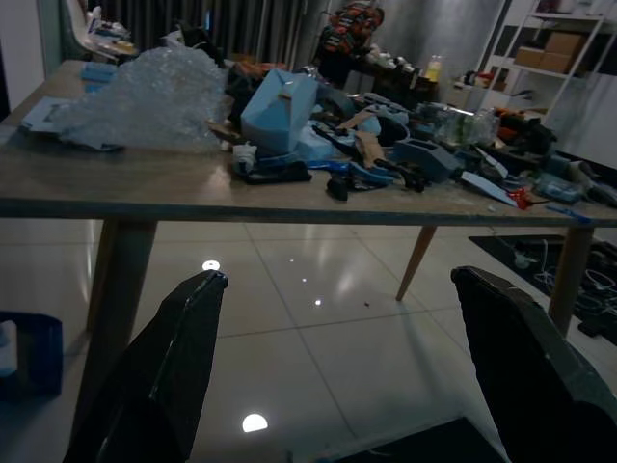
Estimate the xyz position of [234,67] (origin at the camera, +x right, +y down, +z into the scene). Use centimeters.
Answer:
(-12.7, -26.4, 64.3)

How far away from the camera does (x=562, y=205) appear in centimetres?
68.2

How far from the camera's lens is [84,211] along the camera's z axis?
35.4 cm

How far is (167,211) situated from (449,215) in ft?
1.150

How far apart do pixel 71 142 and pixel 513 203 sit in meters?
0.610

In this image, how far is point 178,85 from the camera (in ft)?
1.688

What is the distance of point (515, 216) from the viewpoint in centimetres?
57.4

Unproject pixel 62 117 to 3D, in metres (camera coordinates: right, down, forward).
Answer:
(-0.258, -0.115, 0.403)

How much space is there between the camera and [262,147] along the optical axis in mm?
537

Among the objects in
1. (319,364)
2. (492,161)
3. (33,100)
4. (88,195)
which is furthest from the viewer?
(319,364)

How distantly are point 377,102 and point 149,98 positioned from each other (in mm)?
508

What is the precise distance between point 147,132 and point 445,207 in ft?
1.276

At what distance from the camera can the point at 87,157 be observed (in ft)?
1.352

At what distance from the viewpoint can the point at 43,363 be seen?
93.7 cm

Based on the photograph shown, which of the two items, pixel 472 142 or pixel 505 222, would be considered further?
pixel 472 142

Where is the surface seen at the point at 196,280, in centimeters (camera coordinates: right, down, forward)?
(-2.9, 1.3, 9.9)

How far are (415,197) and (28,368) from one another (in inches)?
37.27

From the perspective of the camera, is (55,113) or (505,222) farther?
(505,222)

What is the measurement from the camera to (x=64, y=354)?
3.310 ft

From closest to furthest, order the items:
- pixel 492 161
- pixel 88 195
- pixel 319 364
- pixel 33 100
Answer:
1. pixel 88 195
2. pixel 33 100
3. pixel 492 161
4. pixel 319 364

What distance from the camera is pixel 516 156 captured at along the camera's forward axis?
79.0cm

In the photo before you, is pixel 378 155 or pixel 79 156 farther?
pixel 378 155

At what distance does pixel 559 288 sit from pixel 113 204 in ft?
3.095
